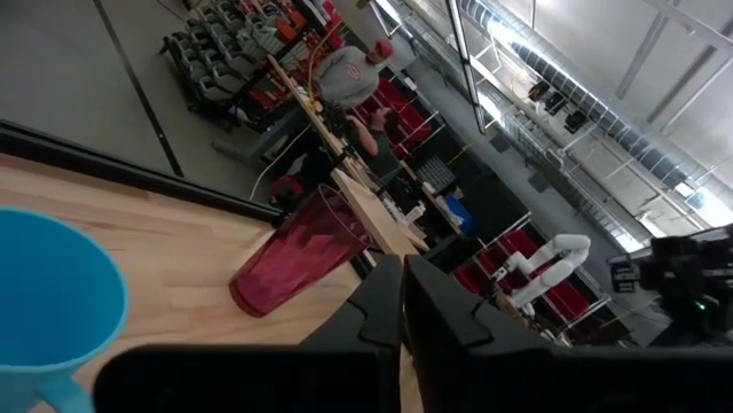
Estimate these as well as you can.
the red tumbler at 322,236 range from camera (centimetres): 39.7
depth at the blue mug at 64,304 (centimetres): 20.2
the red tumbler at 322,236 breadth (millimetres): 71
